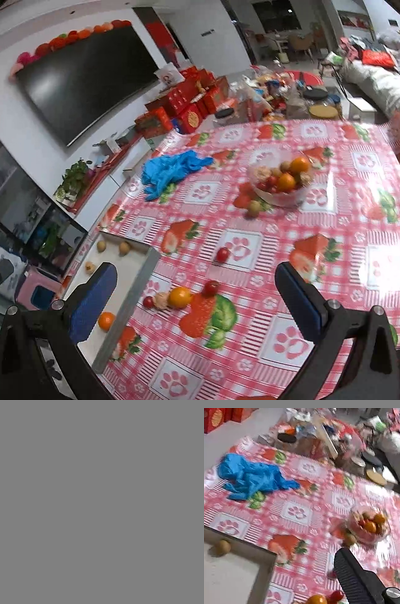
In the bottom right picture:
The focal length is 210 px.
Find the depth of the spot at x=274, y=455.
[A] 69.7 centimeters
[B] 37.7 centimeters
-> A
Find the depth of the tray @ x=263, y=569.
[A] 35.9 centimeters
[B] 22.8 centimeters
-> A
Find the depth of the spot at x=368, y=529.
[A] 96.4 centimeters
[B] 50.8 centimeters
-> B
